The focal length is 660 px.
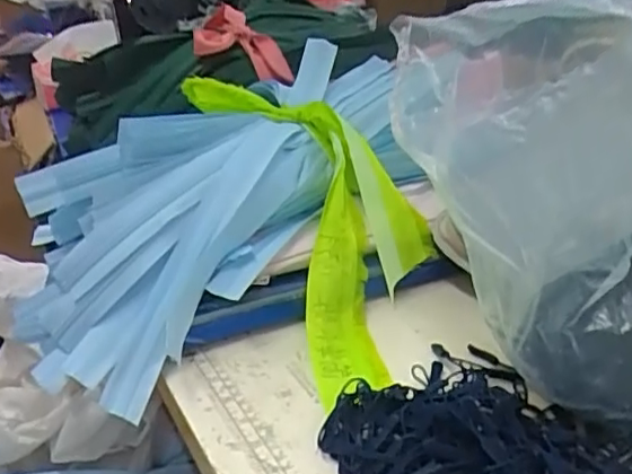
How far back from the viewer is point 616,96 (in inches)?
12.89

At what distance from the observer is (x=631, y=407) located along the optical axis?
14.88 inches

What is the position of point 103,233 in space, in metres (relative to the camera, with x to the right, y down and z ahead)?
(-0.166, -0.003, 0.515)

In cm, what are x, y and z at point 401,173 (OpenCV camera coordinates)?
(8.4, -6.3, 65.1)

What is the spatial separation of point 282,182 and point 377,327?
0.150m

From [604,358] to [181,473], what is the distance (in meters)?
0.464

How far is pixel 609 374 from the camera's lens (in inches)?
15.06

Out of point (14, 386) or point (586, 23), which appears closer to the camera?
point (586, 23)

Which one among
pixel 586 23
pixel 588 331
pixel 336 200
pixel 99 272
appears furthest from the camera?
pixel 336 200

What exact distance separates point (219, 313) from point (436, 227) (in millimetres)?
207

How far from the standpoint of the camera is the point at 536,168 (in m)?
0.353

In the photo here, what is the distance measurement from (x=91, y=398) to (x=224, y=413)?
0.221 m

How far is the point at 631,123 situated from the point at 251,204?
1.035 ft

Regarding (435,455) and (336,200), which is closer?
(435,455)

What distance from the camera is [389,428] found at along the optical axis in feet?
1.363

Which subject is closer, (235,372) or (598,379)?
(598,379)

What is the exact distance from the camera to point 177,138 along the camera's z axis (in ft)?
1.802

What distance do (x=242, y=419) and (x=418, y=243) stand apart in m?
0.221

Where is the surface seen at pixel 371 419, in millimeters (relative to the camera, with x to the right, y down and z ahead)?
(36, 117, 426)

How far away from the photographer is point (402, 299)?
1.888 feet

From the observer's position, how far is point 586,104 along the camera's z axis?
331 mm

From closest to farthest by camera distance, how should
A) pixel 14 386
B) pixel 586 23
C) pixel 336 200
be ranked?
1. pixel 586 23
2. pixel 336 200
3. pixel 14 386

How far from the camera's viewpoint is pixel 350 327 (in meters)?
0.531
